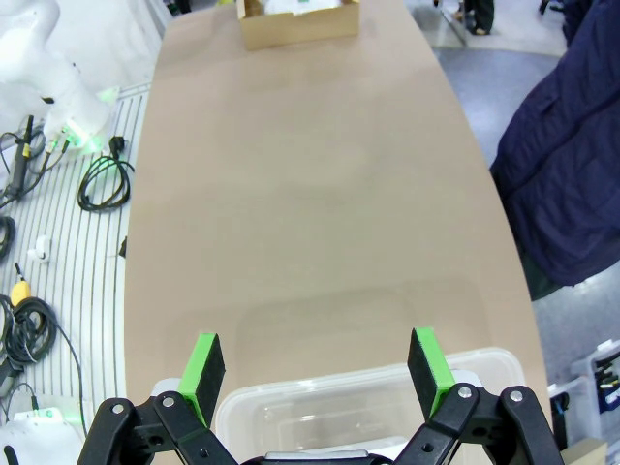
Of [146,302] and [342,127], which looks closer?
[146,302]

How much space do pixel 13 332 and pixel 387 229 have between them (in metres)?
0.81

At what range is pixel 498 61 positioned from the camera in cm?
185.6

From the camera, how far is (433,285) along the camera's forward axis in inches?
18.17

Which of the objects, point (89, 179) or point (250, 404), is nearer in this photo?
point (250, 404)

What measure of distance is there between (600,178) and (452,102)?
0.30 meters

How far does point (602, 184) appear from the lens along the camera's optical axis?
399 millimetres

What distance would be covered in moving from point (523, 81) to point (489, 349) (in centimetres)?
217.5

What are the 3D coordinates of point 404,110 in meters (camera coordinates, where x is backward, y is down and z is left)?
(-0.577, -0.226, -0.165)

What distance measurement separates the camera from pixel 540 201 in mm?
541

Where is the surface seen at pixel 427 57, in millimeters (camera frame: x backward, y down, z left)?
(-630, -373, -240)

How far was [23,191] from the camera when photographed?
72.6cm

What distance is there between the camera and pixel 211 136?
585 millimetres

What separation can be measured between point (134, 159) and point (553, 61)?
2683mm

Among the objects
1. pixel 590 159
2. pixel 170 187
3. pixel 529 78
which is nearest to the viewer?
pixel 590 159

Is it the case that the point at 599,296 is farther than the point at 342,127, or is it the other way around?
the point at 599,296

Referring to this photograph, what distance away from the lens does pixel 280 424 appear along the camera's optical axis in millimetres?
413

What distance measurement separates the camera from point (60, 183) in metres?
0.75

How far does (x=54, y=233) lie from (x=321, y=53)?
0.73 m

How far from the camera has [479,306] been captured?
1.458ft

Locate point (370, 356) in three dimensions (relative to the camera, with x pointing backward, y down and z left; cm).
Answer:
(-43.3, 15.0, -7.7)

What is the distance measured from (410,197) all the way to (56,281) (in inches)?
29.52

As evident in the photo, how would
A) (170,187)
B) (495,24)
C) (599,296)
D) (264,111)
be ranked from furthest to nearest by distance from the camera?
1. (495,24)
2. (599,296)
3. (264,111)
4. (170,187)
